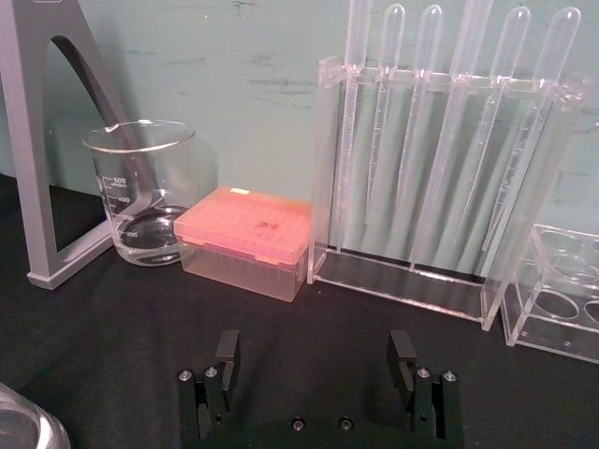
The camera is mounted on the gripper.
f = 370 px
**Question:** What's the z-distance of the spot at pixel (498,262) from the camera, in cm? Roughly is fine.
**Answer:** I'd say 30 cm.

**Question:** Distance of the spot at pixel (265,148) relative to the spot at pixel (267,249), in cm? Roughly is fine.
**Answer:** 12 cm or so.

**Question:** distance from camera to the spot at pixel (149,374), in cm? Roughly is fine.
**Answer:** About 25 cm.

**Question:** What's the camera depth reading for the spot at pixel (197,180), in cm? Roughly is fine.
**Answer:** Around 41 cm.

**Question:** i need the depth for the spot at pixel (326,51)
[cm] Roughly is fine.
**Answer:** Maybe 30 cm.

